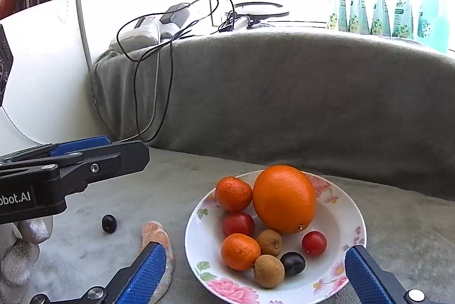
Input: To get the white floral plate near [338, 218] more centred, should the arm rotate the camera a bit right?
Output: yes
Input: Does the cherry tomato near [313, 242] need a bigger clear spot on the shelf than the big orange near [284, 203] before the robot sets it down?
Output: no
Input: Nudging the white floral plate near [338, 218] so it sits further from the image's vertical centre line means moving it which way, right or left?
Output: right
